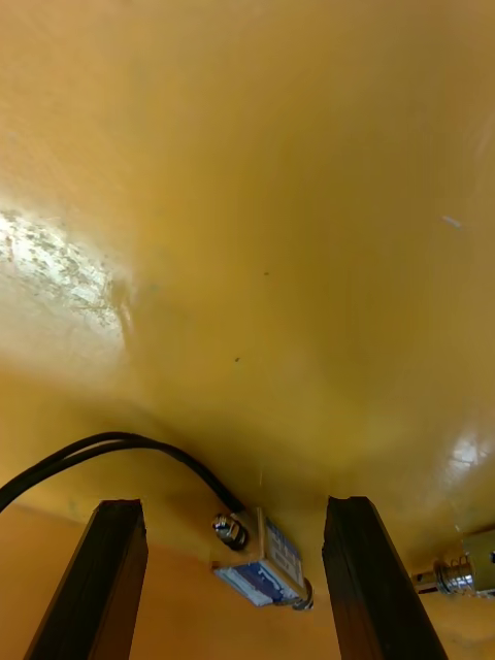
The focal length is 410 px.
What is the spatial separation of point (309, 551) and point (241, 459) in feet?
0.16

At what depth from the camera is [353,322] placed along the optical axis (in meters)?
0.07

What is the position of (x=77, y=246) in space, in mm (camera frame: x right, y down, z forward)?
(-27, -12, 68)

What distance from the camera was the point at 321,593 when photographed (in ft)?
0.45

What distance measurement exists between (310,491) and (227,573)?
0.098 feet

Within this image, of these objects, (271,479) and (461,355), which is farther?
(271,479)

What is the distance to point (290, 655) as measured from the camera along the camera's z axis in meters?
0.13

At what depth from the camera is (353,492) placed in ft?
0.34

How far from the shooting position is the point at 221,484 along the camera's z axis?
104 mm

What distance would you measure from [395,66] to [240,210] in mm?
27

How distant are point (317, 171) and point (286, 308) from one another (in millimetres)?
24

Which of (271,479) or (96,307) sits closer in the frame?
(96,307)

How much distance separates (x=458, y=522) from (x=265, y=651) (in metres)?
0.07

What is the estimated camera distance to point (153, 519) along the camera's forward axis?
0.385ft

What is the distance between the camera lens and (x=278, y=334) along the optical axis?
2.99 inches

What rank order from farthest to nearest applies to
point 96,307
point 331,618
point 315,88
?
point 331,618 → point 96,307 → point 315,88

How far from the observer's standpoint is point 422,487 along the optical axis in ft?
0.33

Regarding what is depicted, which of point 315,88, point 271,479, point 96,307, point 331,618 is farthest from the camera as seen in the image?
point 331,618

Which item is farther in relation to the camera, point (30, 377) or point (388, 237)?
point (30, 377)

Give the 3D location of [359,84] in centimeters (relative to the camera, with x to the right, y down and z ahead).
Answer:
(1.6, -3.0, 5.2)

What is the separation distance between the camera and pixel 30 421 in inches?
3.76

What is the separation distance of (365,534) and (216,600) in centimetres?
6.8

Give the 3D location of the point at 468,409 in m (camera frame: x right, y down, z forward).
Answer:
(0.048, 0.019, 0.084)
